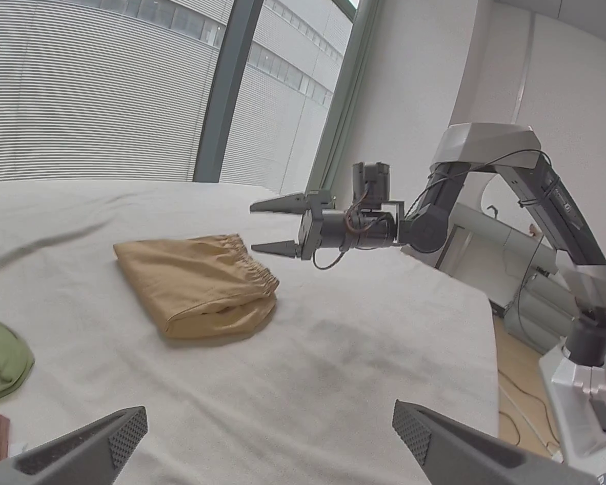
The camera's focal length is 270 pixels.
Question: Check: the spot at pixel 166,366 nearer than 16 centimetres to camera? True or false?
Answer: false

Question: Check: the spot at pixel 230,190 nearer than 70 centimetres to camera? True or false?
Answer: false

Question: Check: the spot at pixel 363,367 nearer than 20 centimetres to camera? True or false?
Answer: false

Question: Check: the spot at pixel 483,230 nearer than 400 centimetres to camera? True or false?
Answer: true

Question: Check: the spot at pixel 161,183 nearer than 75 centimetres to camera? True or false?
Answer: false

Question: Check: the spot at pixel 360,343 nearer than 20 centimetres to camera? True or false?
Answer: false

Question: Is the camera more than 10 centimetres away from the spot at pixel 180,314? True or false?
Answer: true

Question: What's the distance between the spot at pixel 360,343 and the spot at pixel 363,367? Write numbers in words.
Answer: six centimetres

